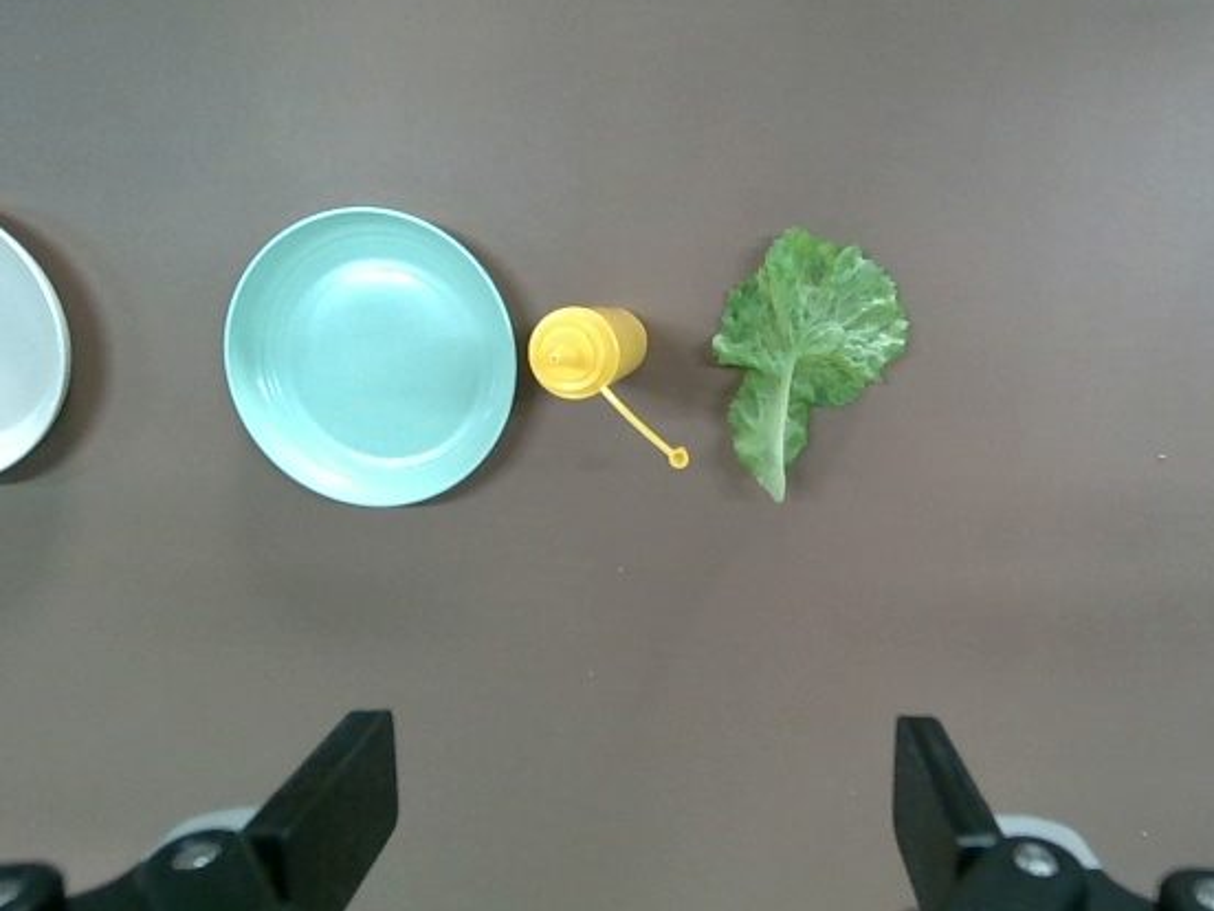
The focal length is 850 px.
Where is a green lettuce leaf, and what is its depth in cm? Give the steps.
Location: (814, 324)
Edge pixels: (733, 425), (866, 261)
Size in pixels = sqrt((866 - 733)^2 + (425 - 261)^2) = 211 px
True size: about 13.8 cm
Distance = focal length * true size / size in pixels = 850 * 13.8 / 211 = 55.6 cm
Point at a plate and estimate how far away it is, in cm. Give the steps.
Location: (368, 333)
Edge pixels: (370, 207), (370, 505)
Size in pixels = 505 - 207 = 298 px
True size: about 19.9 cm
Distance = focal length * true size / size in pixels = 850 * 19.9 / 298 = 56.8 cm
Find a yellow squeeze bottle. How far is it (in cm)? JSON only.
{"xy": [583, 346], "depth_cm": 43.1}
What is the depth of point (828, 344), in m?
0.553
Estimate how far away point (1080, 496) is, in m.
0.582
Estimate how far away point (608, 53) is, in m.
0.552
